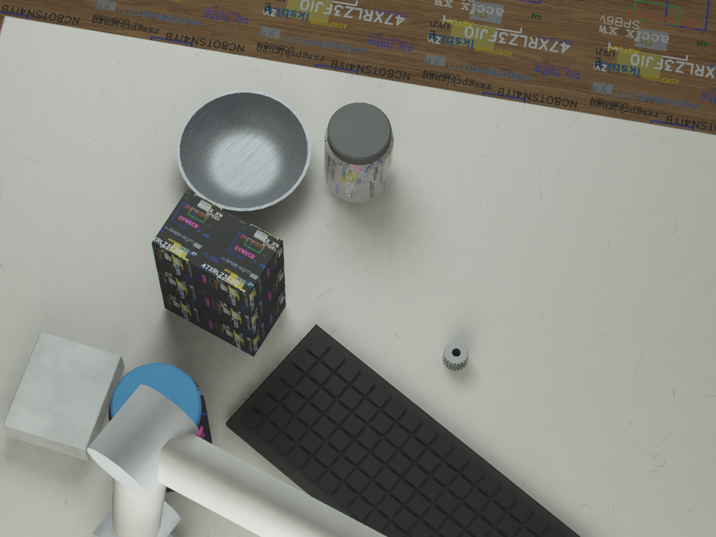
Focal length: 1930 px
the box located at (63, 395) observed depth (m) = 1.79
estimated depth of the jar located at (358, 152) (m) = 1.82
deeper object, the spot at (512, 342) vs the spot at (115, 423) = spot at (512, 342)
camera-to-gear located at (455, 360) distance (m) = 1.83
